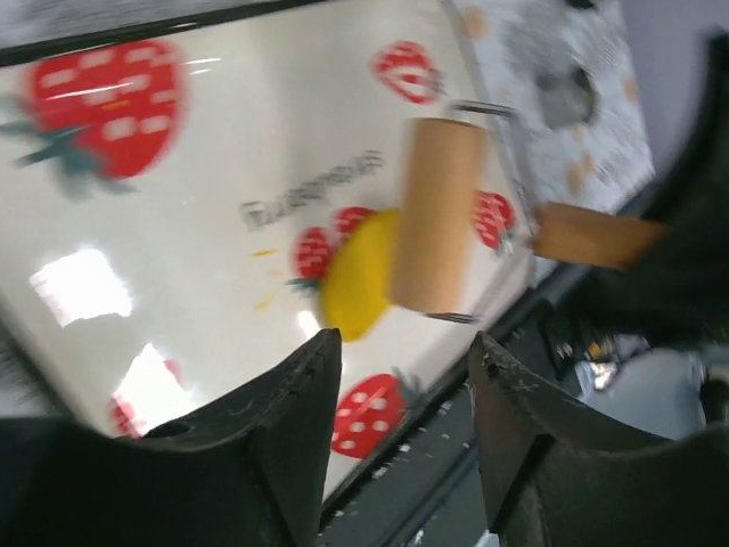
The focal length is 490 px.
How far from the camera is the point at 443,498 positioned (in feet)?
1.198

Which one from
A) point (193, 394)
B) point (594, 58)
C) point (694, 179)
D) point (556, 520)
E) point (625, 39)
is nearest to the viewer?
point (556, 520)

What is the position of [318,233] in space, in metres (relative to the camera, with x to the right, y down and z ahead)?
(-0.028, -0.025, 0.307)

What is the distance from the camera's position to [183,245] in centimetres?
25.6

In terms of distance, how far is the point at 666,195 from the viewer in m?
0.227

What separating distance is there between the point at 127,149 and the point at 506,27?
36.5 cm

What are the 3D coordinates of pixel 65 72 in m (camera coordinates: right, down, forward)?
(-0.131, -0.089, 0.227)

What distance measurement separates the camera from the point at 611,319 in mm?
481

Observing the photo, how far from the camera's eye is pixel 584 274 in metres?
0.513

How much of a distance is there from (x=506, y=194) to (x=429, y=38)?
14.8cm

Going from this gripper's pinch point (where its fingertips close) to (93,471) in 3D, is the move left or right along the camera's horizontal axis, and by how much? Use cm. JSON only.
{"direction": "left", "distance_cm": 3.4}

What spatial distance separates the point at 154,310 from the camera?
0.246 metres

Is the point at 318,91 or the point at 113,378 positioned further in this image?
the point at 318,91

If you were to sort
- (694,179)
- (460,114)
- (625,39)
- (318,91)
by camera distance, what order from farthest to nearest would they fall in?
(625,39)
(460,114)
(318,91)
(694,179)

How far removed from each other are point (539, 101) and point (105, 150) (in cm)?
40.1

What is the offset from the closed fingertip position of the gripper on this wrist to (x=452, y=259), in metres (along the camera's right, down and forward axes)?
(0.033, -0.027, 0.094)

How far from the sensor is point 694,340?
1.346ft

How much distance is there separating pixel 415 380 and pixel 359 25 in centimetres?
25.0

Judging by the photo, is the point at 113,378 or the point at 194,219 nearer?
the point at 113,378

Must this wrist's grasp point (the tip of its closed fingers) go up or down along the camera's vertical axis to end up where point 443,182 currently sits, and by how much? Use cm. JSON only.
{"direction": "up", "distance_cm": 6.4}

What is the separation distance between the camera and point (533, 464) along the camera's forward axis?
71mm

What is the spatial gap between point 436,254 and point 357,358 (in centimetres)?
11.1

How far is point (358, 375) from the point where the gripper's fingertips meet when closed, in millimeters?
179

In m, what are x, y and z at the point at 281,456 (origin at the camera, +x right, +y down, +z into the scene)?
(-0.014, 0.031, 0.085)

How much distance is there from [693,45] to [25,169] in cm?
73.1

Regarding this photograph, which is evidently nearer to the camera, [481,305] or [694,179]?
[694,179]

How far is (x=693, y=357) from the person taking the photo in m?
0.718
